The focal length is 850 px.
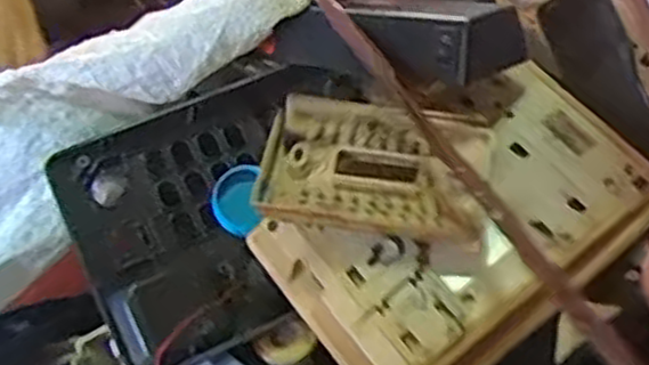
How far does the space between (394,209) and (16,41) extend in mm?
595

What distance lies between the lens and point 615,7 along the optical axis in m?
0.481

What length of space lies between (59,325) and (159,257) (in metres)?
0.089

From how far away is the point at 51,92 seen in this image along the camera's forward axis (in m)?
0.504

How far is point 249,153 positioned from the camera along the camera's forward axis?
51.4cm

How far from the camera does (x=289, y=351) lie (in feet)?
1.577

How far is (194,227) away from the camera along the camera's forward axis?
496mm

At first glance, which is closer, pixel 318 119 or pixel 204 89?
pixel 318 119

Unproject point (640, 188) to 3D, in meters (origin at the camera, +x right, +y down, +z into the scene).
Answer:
(0.168, 0.003, 0.444)

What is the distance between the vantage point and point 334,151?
45.5 centimetres

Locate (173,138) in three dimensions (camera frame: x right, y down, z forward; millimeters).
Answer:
(-88, -26, 506)

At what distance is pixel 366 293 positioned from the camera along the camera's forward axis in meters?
0.439

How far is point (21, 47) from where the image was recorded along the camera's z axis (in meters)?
0.911

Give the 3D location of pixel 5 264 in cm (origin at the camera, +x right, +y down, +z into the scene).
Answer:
(-17.3, 4.4, 47.9)

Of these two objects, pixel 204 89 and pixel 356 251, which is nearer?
pixel 356 251

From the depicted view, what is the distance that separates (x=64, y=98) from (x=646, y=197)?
33.0 cm

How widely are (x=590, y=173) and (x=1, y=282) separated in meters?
0.325

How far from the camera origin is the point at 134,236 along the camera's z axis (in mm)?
486

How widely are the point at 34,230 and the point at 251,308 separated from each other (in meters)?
0.129

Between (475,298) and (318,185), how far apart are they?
9.9 centimetres

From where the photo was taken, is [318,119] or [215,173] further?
[215,173]
